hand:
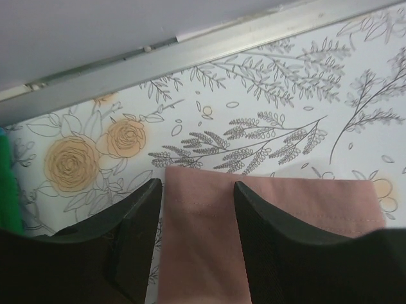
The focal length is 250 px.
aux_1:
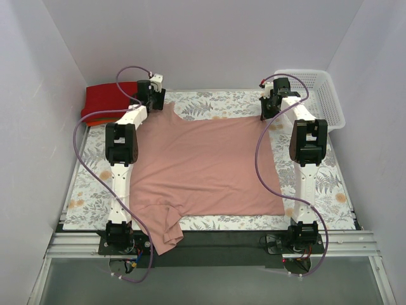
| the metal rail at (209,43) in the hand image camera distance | 0.18 m. |
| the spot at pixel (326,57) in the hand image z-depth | 0.16 m. |
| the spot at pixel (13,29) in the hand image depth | 0.14 m. |
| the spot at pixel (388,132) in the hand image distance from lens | 0.15 m. |
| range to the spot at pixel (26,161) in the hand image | 0.17 m. |
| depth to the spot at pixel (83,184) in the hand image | 0.16 m. |
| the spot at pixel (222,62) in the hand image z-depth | 0.17 m. |
